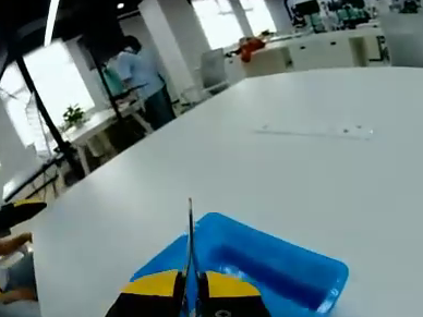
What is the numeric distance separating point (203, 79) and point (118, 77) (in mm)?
886

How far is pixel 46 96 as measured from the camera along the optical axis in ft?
10.05

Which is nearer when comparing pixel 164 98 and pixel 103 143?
pixel 164 98

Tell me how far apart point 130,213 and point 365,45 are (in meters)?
3.39

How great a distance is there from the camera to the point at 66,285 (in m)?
0.27

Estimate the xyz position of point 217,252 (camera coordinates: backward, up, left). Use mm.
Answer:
(-255, -111, -9)

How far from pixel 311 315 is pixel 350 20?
521.2 cm

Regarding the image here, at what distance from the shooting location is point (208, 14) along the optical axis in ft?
14.57

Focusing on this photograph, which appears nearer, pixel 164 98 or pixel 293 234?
pixel 293 234

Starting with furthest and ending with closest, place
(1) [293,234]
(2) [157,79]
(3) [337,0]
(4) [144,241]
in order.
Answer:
(3) [337,0] → (2) [157,79] → (4) [144,241] → (1) [293,234]

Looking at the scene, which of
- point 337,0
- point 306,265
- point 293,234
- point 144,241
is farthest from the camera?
point 337,0

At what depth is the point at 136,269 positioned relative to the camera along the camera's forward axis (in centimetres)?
27.7

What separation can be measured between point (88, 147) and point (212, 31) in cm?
358.9

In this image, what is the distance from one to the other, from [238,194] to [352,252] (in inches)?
7.83

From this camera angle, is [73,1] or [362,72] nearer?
[362,72]

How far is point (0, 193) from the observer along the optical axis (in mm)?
2624

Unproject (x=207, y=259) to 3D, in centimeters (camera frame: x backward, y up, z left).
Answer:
(-25.1, -11.8, 0.3)

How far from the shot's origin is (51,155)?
64.9cm

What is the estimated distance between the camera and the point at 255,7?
17.680 ft

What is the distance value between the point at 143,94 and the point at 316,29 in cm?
413.9

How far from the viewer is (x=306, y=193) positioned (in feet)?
1.00

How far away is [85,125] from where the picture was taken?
2227mm

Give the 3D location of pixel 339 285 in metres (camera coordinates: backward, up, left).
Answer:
(-0.129, -0.091, -0.095)
